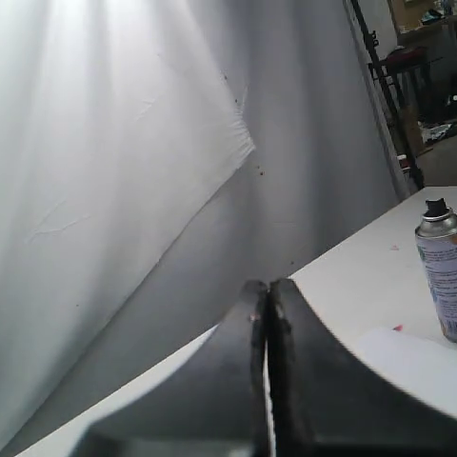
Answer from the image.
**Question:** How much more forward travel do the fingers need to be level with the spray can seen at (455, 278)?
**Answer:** 13.6 inches

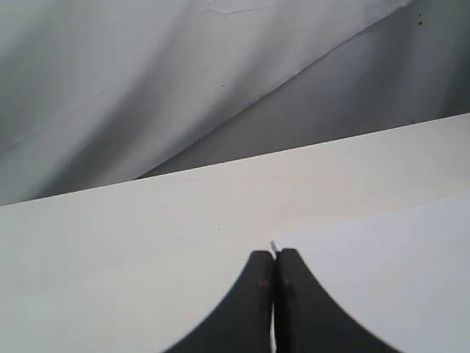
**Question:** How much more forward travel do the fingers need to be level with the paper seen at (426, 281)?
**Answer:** 9.7 inches

